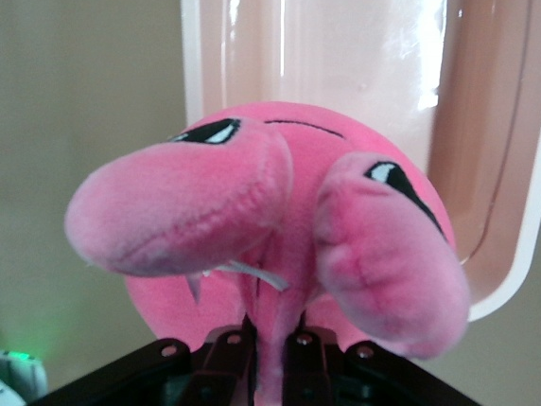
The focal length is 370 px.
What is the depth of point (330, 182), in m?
0.121
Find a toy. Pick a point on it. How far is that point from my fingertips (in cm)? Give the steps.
Where the fingertips would meet: pixel (280, 313), depth: about 16.4 cm
Toy: pixel (278, 211), depth: about 11.8 cm
Ahead = object depth - fingertip depth = 11.8 - 16.4 = -4.6 cm
Right of the fingertips: about 0.2 cm
Down from the fingertips: about -5.0 cm
Straight-line distance = sqrt(ahead^2 + right^2 + down^2) = sqrt((-4.6)^2 + 0.2^2 + (-5.0)^2) = 6.8 cm
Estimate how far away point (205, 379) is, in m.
0.093
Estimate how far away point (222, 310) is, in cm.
14.9
